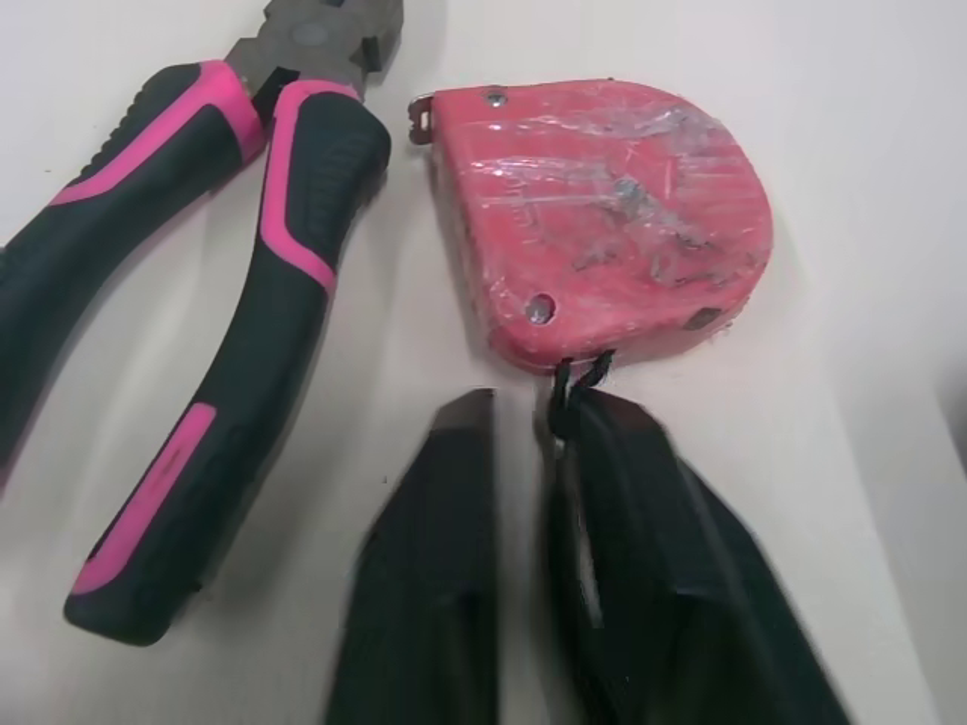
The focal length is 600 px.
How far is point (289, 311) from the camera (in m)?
0.092
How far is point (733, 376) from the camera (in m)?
0.107
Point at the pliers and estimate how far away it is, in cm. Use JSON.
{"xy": [284, 314], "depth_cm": 9.2}
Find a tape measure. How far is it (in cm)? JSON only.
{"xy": [605, 210], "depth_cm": 10.2}
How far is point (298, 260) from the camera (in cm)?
9.5
